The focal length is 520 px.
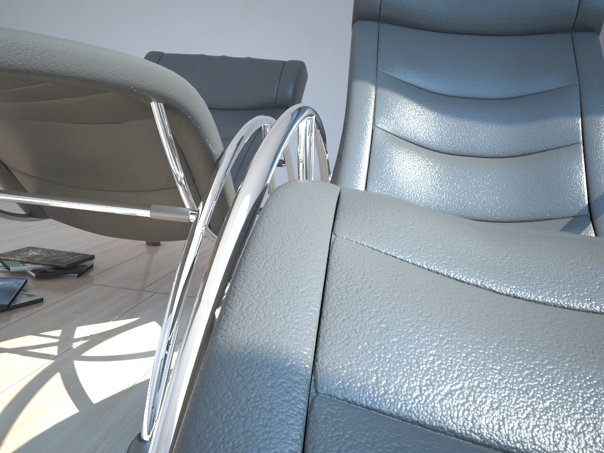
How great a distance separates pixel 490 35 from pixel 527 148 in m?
0.44

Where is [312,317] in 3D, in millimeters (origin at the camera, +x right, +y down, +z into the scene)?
(7, 65, 373)

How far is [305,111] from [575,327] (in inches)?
24.0

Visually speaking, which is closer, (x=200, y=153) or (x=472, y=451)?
(x=472, y=451)

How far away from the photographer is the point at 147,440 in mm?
946

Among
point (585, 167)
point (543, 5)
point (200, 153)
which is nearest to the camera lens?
point (200, 153)

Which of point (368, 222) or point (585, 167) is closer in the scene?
point (368, 222)

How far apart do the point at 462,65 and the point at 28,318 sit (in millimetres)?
1489

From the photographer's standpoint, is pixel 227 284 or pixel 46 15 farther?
pixel 46 15

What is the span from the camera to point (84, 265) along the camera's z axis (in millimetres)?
2172

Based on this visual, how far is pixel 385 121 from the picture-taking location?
1374 millimetres

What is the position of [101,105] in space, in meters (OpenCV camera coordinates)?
(-0.39, -0.23, 1.01)

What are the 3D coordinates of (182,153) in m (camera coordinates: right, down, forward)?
(-0.29, -0.17, 1.25)

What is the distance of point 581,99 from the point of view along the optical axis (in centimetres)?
136

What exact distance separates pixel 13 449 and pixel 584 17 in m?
1.75

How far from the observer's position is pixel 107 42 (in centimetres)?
420

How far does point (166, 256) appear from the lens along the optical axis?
2.51 m

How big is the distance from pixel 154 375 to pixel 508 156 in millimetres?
998

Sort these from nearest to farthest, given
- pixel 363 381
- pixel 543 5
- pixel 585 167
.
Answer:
1. pixel 363 381
2. pixel 585 167
3. pixel 543 5

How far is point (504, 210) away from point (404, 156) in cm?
28

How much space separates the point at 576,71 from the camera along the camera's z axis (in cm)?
142

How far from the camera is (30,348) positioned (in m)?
1.38

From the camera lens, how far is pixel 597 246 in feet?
1.75
